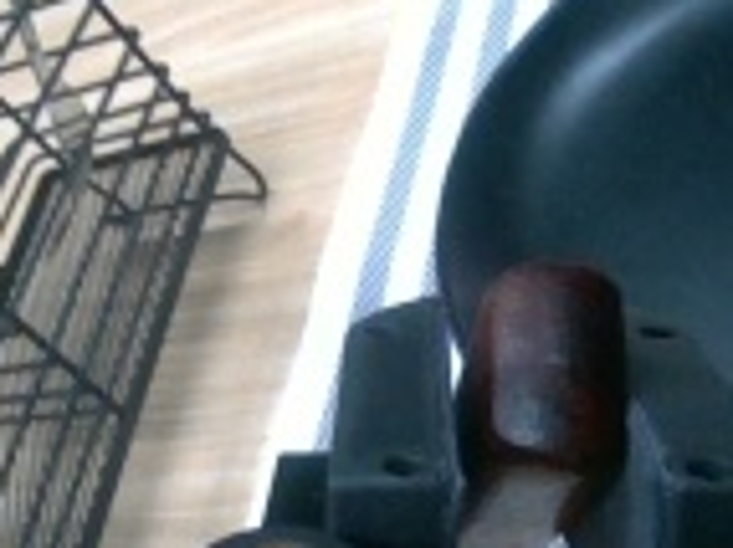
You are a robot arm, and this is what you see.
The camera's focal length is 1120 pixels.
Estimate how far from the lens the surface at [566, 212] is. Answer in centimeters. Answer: 29.9 centimeters
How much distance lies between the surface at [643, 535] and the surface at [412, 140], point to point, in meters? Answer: 0.295 meters
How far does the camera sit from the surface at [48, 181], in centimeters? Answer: 40.1 centimeters
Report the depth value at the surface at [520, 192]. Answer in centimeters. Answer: 30.3 centimeters
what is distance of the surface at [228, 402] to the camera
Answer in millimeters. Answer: 335 millimeters
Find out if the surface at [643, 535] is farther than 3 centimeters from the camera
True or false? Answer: true
